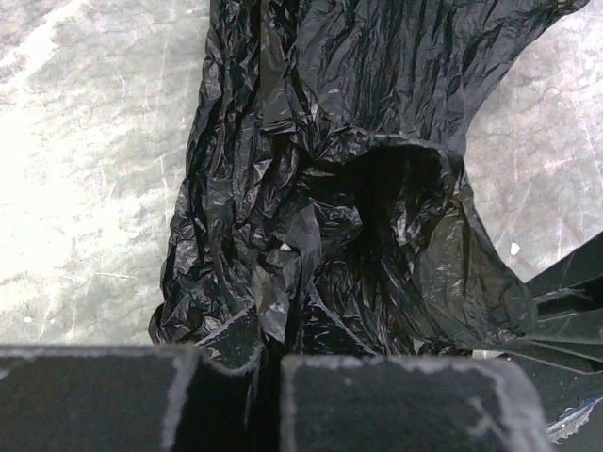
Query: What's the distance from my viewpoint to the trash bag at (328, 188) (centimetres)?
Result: I'd say 19.1 cm.
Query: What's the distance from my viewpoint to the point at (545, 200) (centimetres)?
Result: I'd say 32.7 cm.
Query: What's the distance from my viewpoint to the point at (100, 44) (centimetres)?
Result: I'd say 23.1 cm.
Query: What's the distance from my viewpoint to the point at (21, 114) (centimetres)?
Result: I'd say 21.6 cm.
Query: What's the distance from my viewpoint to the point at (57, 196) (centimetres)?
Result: I'd say 21.8 cm.
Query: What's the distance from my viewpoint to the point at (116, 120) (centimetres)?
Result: I'd say 23.0 cm.
